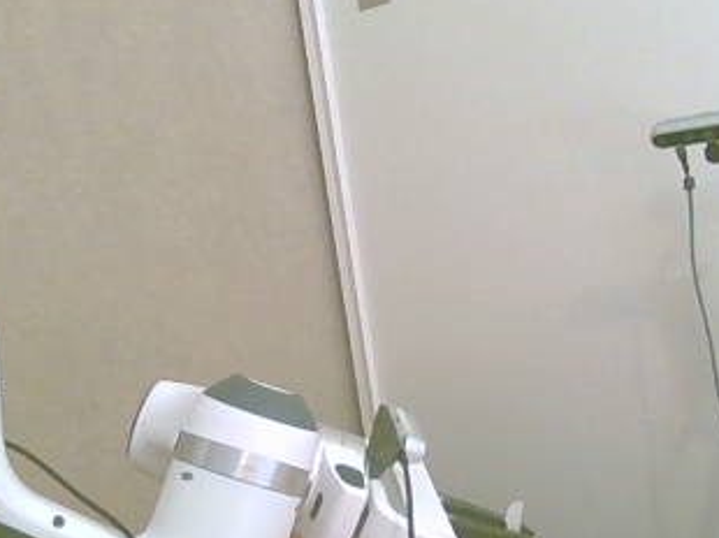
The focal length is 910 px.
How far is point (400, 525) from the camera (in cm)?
67.6
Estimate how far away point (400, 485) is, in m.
0.77
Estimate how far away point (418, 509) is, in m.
0.73
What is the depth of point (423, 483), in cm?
79.6
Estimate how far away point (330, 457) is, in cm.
71.3
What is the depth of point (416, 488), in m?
0.78
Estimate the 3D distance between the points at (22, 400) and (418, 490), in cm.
36.2
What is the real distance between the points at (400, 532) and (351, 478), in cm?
5.7
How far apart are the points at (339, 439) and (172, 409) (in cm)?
14.0
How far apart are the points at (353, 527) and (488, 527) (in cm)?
14.8
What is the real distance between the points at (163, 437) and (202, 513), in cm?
9.1
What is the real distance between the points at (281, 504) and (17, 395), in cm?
19.2
